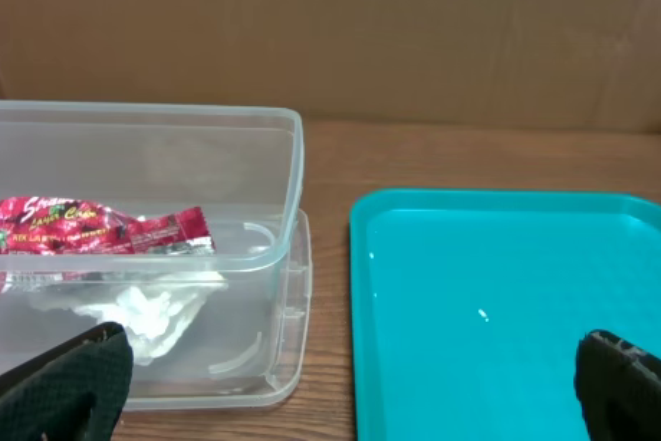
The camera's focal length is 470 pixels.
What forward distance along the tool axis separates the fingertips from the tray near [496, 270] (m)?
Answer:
0.227
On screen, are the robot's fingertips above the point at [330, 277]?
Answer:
no
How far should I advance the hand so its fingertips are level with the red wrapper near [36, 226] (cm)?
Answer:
16.3
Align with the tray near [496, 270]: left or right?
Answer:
right
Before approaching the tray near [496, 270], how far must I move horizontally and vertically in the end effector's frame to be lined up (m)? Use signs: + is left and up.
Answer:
(-0.108, -0.149)
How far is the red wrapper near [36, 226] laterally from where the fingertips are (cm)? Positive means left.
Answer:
18.9
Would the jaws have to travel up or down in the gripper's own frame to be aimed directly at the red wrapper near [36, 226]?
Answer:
down
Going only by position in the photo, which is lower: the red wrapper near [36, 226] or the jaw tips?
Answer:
the jaw tips
